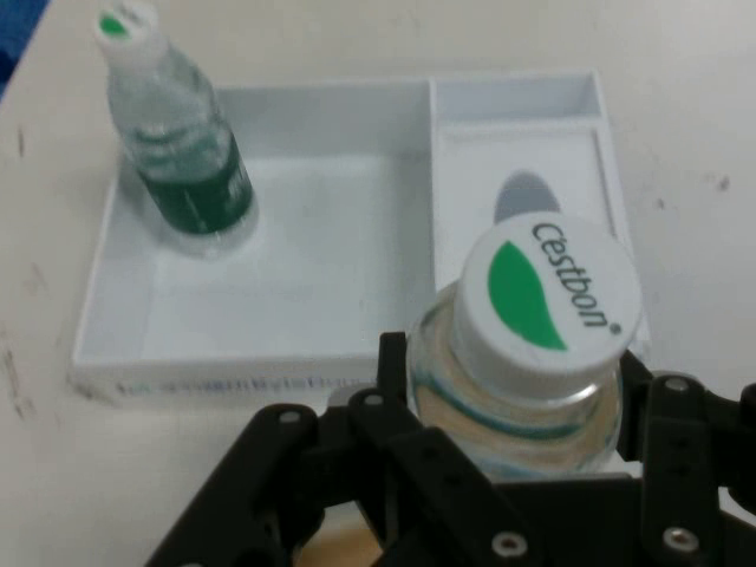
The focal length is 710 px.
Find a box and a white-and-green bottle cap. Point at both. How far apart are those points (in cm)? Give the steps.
Box: at (376, 176), depth ~ 52.5 cm
White-and-green bottle cap: at (547, 304), depth ~ 13.5 cm
Offset in the image plane ~ 8.9 cm
Depth offset = 52.5 - 13.5 = 39.0 cm
Total distance = sqrt(offset in the image plane**2 + depth offset**2) = sqrt(8.9**2 + 39.0**2) = 40.0 cm
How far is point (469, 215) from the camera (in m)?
0.419
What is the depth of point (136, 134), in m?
0.385
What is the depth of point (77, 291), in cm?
49.4
